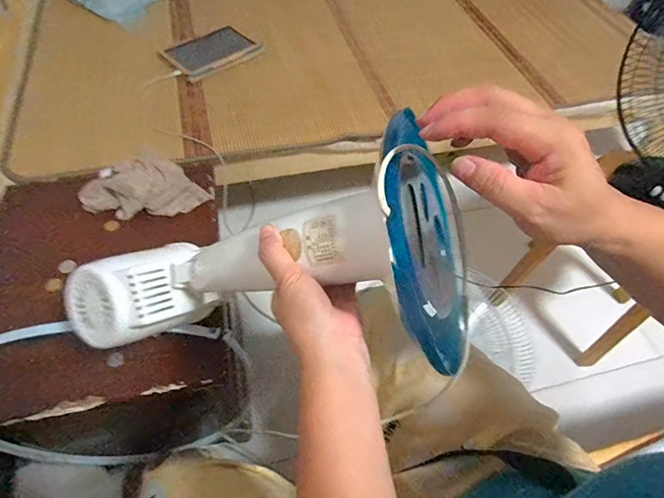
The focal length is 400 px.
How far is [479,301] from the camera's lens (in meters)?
1.093

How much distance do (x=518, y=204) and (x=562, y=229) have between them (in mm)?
30

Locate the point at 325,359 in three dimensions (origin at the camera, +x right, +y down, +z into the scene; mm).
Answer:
(-4, 78, 285)

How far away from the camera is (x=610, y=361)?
40.55 inches

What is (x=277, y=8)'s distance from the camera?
1.252 metres

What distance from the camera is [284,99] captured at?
1034mm

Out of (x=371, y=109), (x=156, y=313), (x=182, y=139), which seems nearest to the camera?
(x=156, y=313)

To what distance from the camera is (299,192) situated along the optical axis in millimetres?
1290

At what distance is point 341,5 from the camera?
4.253ft

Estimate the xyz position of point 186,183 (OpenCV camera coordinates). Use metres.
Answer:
(-0.233, -0.105, 0.652)

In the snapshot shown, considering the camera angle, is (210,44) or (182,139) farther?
(210,44)

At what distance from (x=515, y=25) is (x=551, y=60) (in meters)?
0.177

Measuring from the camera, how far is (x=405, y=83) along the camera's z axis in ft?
3.644

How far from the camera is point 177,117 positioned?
0.954 m

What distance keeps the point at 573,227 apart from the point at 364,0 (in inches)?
54.22

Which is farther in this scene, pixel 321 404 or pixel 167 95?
pixel 167 95

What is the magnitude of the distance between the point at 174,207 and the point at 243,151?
0.307 meters

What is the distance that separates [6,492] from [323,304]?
1035 mm

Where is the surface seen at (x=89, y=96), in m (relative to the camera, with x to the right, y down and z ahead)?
(-0.597, -0.375, 1.006)

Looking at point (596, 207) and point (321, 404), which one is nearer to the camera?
point (596, 207)

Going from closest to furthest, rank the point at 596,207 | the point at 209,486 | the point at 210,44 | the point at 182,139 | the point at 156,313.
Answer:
the point at 596,207
the point at 156,313
the point at 209,486
the point at 182,139
the point at 210,44

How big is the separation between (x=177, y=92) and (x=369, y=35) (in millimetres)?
609

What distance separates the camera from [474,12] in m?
1.271
